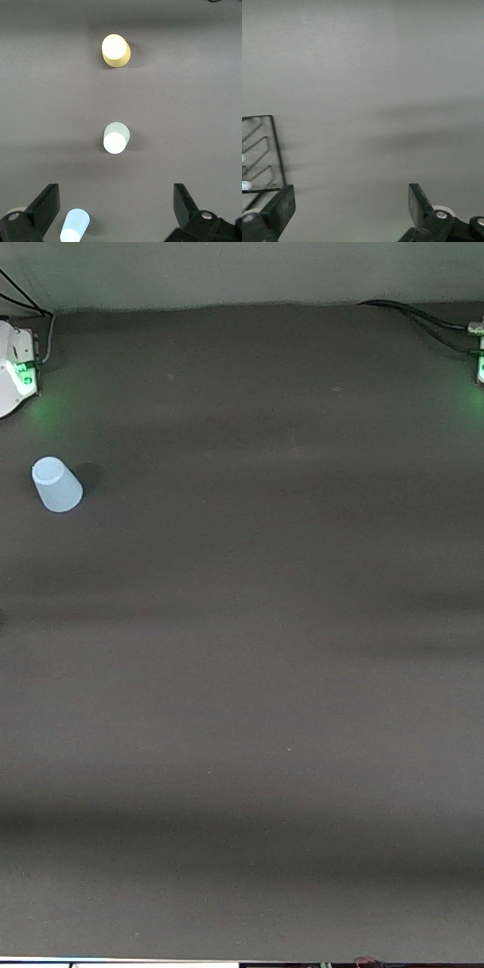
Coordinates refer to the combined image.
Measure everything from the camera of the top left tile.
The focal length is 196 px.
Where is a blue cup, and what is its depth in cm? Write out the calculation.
Pixel: (74, 225)
Endpoints: (63, 223), (85, 230)
Span in the image = sqrt((85 - 63)**2 + (230 - 223)**2) = 23 px
Physical span ~ 6.9 cm
Distance = focal length * physical span / span in the image = 196 * 6.9 / 23 = 58.8 cm
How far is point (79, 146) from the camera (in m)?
0.58
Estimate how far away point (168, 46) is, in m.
0.52
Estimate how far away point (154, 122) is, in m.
0.56
